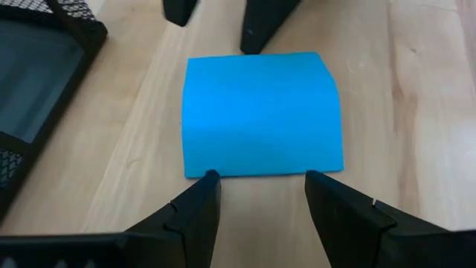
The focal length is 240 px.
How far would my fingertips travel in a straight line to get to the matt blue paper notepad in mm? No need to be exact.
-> 22 millimetres
